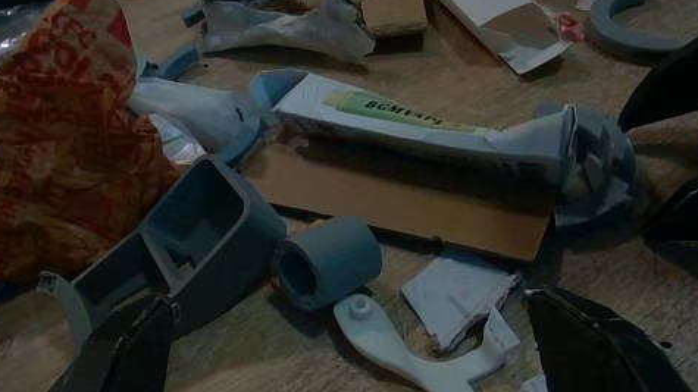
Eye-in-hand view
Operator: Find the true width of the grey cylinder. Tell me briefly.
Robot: About 2.9 cm across.
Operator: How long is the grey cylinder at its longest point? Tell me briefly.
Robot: around 4.1 cm
